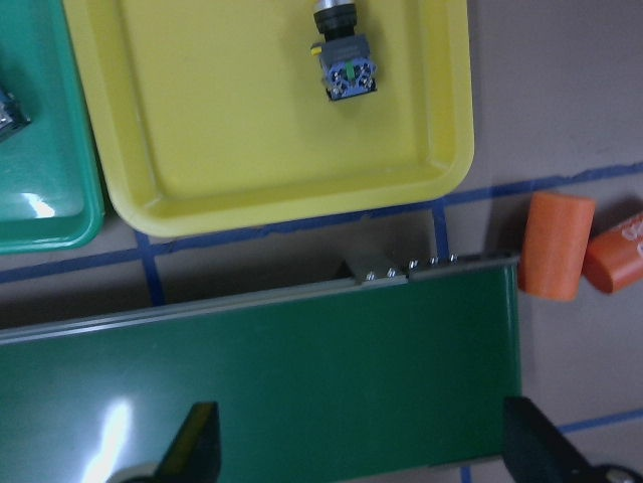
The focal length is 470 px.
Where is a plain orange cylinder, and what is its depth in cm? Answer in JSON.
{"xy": [559, 223], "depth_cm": 34.7}
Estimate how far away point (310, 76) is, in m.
0.345
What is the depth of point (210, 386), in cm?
32.2
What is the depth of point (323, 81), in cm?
34.5
